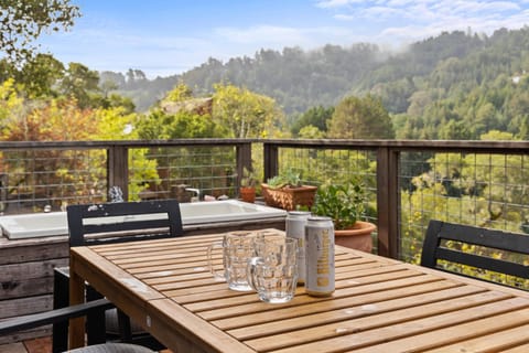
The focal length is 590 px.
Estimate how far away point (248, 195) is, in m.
4.508
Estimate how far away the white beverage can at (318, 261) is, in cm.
122.3
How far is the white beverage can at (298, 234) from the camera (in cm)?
131.6
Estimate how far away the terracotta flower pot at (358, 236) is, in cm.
353.3
